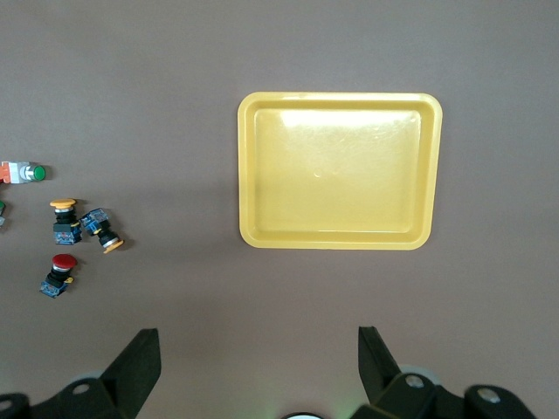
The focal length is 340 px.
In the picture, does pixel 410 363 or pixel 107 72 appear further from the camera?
pixel 410 363

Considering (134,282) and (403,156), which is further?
(134,282)

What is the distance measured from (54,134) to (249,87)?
35.7 centimetres

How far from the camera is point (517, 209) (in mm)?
596

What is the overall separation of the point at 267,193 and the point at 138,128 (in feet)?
0.827

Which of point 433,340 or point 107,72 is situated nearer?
point 107,72

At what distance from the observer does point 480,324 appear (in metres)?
0.645

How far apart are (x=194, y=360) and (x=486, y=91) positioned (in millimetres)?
730

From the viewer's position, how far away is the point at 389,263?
2.051 feet

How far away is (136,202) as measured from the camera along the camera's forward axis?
2.018 feet

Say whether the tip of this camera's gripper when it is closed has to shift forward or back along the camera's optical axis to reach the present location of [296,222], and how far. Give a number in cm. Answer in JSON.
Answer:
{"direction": "forward", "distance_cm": 45.2}

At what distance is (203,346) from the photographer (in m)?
0.674

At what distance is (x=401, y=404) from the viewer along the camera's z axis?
9.4cm

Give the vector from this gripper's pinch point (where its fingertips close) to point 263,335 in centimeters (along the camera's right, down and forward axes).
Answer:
(-2.5, 18.6, 50.1)

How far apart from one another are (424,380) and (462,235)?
58.0 cm

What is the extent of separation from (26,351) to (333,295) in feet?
2.090

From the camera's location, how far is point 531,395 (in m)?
0.674

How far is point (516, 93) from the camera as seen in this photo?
555mm

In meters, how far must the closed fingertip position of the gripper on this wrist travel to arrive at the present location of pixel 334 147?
0.465

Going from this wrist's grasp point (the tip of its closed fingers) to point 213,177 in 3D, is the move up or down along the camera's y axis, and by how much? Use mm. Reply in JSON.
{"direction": "up", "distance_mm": 119}

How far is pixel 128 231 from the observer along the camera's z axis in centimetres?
62.7

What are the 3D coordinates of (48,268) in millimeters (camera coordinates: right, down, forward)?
(-451, 111, 648)

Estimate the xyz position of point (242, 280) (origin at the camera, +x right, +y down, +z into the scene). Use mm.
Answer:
(-74, 132, 642)

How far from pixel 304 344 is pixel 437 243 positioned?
1.044 ft

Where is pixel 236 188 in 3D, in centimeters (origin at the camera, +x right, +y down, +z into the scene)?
(-8.1, -4.1, 60.5)
